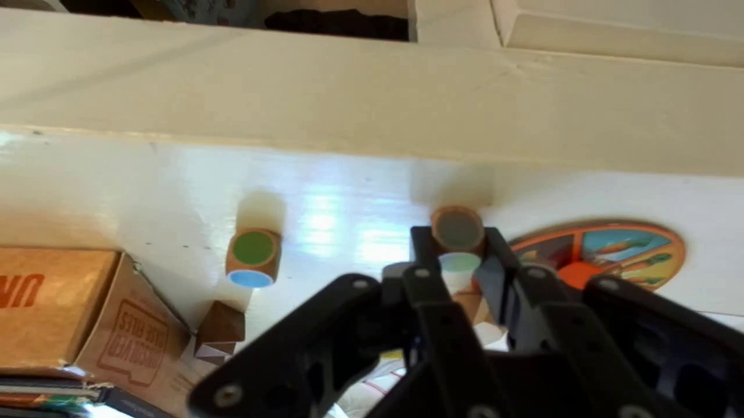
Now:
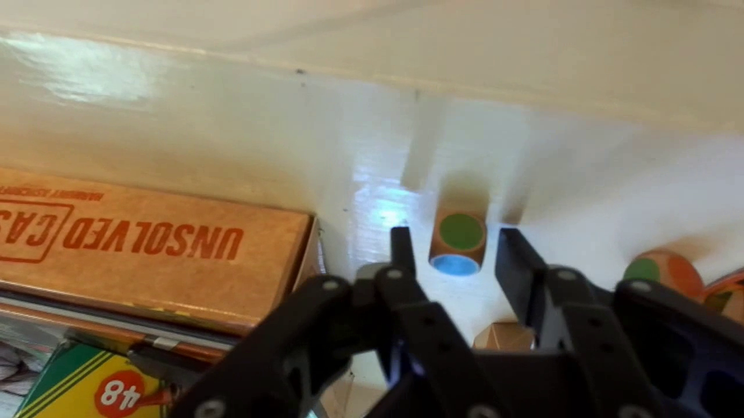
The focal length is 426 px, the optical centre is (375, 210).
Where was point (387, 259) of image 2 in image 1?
[212, 281]
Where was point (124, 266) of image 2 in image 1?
out of view
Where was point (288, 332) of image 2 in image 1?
on the gripper
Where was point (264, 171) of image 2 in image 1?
[53, 217]
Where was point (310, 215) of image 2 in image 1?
[117, 251]
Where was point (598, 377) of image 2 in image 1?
on the gripper
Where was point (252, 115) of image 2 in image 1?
[13, 171]
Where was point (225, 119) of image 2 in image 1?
out of view
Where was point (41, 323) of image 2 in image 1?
out of view
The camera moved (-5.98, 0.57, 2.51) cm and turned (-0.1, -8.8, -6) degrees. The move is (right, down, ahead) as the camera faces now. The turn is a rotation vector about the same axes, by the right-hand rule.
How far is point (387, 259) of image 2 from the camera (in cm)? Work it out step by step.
Same point in image 1: (212, 281)
Lens distortion: small
Corrected for the turn = (212, 281) rotated by (0.1, 8.8, 6) degrees = (277, 264)
Disparity in x = 277 - 387 = -110 px
Pixels from centre = 277 - 375 = -98 px
Depth = (focal length × move right - pixels from centre × move ahead) / disparity = (426 × (-5.98) - (-98) × 2.51) / (-110) = (-2547.48 - (-245.98)) / (-110) = -2301.5 / (-110) = 20.9 cm
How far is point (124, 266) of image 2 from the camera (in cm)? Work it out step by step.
Same point in image 1: out of view, so can't triangulate
Estimated depth ≈ 17.0 cm
